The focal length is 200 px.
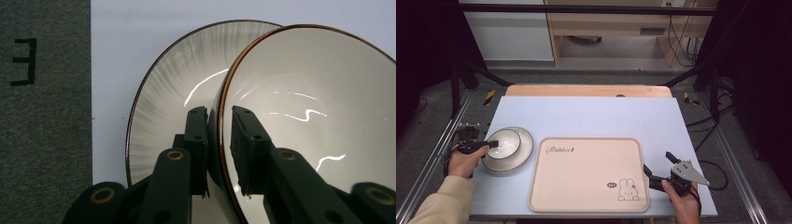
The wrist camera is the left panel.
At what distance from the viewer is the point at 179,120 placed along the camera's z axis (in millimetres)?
131

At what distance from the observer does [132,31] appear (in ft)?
0.524

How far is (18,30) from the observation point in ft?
3.025

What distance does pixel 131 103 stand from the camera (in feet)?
0.465

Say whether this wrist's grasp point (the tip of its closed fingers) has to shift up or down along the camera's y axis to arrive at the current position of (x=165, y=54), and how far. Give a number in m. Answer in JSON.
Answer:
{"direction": "up", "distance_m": 0.043}

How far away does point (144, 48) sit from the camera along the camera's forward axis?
0.157 m

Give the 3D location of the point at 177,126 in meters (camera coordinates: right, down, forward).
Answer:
(-0.013, 0.009, 0.128)

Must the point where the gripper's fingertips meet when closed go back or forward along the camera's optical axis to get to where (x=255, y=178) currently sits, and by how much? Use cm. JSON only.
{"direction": "back", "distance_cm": 4.2}

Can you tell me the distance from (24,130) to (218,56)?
96.6 centimetres

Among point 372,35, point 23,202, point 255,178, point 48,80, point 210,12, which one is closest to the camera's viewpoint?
point 255,178

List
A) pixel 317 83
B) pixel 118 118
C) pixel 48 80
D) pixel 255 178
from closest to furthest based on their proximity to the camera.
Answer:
pixel 255 178 → pixel 317 83 → pixel 118 118 → pixel 48 80

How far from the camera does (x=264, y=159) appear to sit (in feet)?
0.228

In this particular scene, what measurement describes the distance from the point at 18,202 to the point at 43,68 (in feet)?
1.787

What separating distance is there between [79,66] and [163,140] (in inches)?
38.96

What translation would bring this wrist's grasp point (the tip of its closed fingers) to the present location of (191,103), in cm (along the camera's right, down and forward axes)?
(-1.5, -1.4, 2.7)

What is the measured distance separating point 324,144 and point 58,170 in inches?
36.41

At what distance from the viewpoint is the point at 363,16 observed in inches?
9.16

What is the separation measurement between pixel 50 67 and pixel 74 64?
3.73 inches

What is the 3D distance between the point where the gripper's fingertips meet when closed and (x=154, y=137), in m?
0.038

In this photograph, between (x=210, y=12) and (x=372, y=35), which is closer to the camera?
(x=210, y=12)

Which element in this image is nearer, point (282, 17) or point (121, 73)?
point (121, 73)

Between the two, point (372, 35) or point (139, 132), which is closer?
point (139, 132)

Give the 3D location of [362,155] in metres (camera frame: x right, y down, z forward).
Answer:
(0.094, 0.025, 0.114)

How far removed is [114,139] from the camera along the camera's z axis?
0.132m

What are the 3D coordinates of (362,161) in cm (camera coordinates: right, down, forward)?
(9.4, 2.8, 11.5)

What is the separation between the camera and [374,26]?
231 mm
